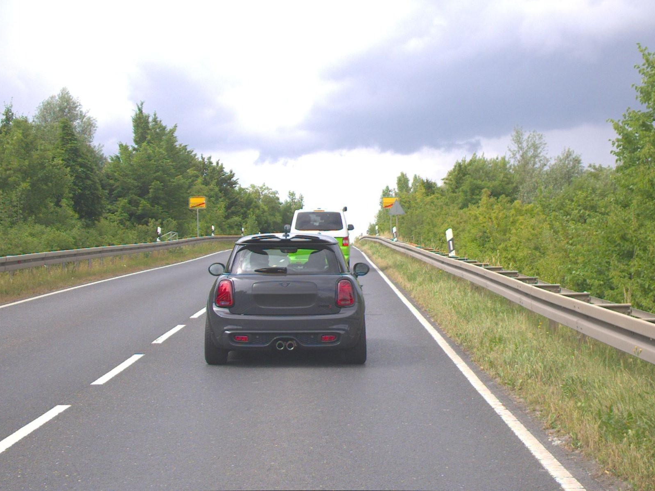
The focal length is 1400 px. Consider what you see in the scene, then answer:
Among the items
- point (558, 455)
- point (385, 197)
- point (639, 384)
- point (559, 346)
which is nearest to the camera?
point (558, 455)

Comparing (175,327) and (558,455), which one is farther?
(175,327)

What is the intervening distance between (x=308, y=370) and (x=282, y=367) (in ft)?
1.05

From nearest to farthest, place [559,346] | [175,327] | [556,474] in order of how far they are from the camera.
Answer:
1. [556,474]
2. [559,346]
3. [175,327]

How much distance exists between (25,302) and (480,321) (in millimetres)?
9893

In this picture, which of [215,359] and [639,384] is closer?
[639,384]

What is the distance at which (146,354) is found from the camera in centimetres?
1622

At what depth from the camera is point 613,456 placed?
8847mm

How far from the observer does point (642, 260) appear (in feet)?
72.6

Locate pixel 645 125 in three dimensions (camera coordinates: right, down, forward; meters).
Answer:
(5.05, -1.90, 22.33)

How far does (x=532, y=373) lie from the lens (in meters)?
13.2

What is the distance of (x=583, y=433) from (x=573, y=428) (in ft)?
1.26

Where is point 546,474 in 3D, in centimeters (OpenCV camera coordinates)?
(137, 141, 876)

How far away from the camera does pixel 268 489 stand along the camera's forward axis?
811cm

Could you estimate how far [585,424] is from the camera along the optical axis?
10.1 meters

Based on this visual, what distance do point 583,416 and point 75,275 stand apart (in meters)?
25.1

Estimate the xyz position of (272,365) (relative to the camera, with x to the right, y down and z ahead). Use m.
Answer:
(-0.60, 1.29, 15.18)

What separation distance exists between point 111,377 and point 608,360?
4.82m

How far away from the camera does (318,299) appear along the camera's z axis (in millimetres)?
14460

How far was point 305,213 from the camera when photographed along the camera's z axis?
138 feet

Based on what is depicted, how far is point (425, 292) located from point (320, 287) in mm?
15556

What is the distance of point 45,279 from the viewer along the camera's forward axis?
30.5 m

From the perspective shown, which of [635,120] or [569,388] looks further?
[635,120]
